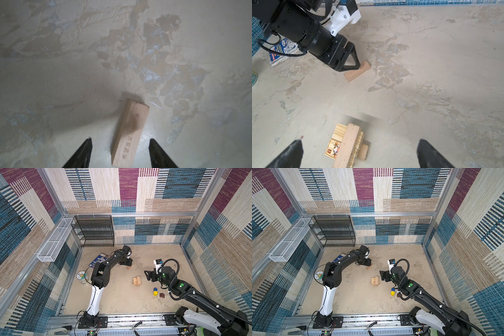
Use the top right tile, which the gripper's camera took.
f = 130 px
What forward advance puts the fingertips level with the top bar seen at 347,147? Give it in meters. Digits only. 0.094
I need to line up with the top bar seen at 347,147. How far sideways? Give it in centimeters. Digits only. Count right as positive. -2.1
